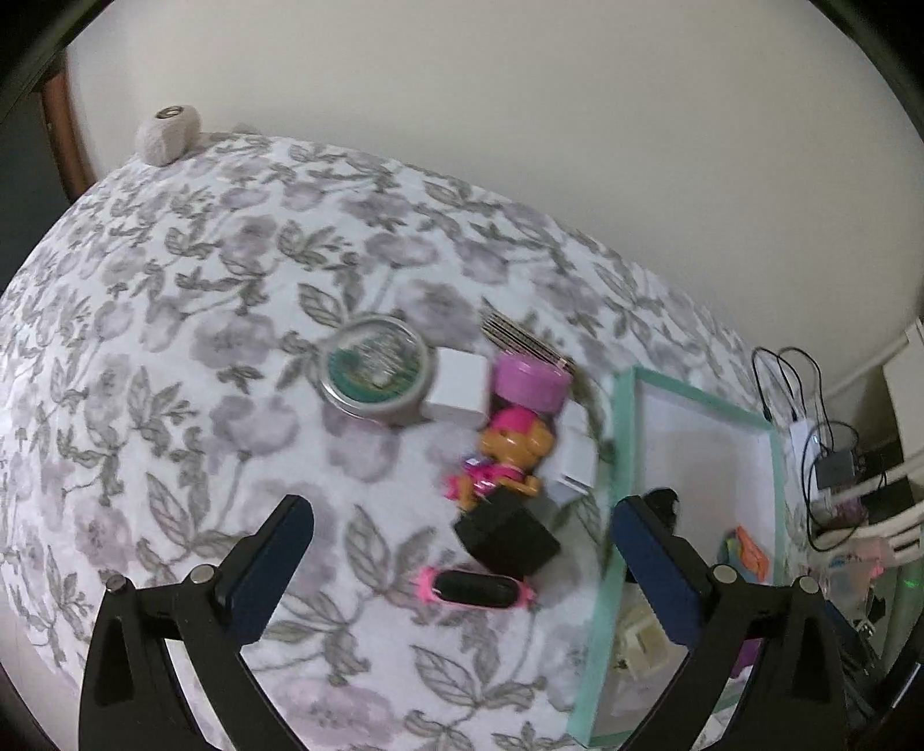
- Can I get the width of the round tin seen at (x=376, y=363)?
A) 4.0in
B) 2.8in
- B
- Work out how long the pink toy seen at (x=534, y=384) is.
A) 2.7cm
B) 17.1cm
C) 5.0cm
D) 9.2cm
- C
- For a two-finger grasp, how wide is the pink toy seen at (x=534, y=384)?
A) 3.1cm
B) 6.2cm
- A
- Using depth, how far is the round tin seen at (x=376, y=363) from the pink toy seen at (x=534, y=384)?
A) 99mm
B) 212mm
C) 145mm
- A
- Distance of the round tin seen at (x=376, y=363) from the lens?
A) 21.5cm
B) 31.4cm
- A
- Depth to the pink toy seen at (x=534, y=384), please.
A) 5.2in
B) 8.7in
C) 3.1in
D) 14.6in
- B
